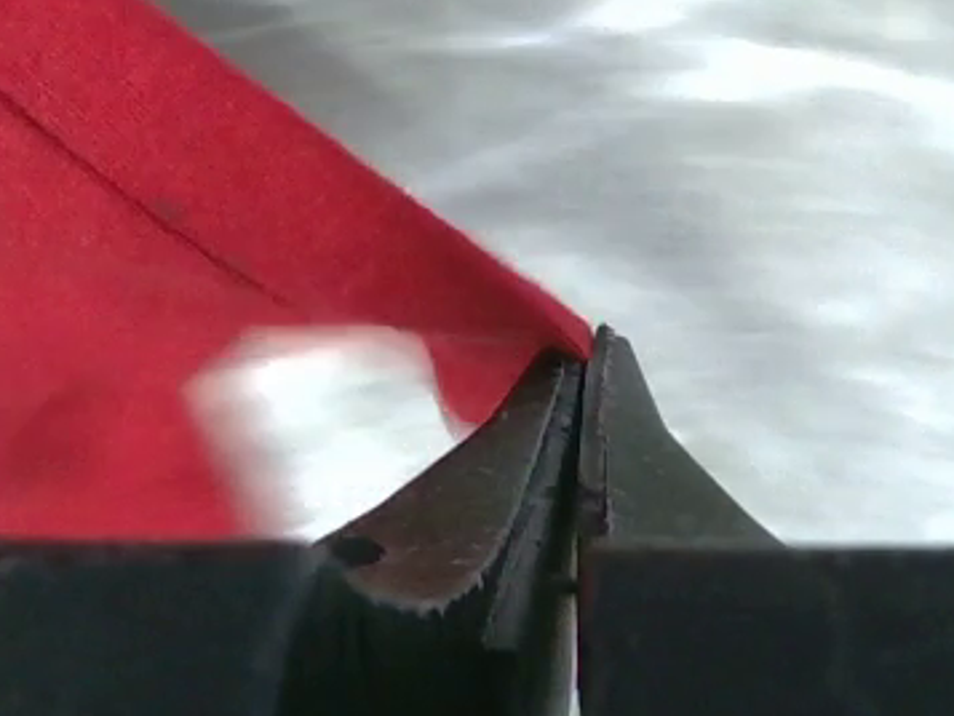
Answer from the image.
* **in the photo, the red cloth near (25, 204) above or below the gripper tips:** above
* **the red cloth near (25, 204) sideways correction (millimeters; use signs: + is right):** -108
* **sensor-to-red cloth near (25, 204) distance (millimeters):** 196
